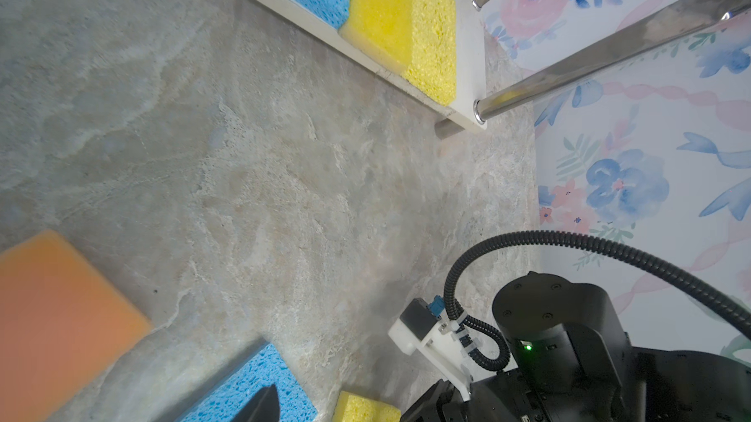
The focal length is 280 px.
1. Estimate the distance from the fingertips to the pale yellow sponge @ <376, 29>. Give it in cm.
26.1
